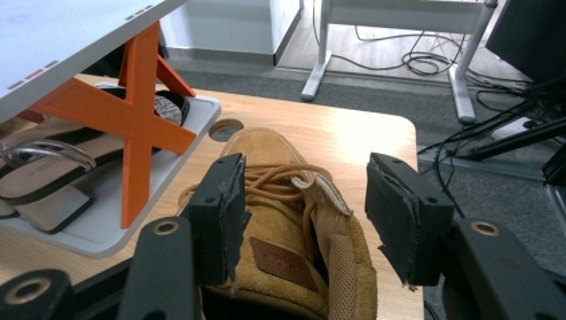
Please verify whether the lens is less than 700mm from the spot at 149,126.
Yep.
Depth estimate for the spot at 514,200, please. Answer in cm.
I'd estimate 107.4cm.
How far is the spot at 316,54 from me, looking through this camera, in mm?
1837mm from the camera.
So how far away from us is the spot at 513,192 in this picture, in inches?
Roughly 43.2in.
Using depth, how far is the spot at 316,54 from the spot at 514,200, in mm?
About 1292mm apart.
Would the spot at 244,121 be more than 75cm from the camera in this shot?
Nope.
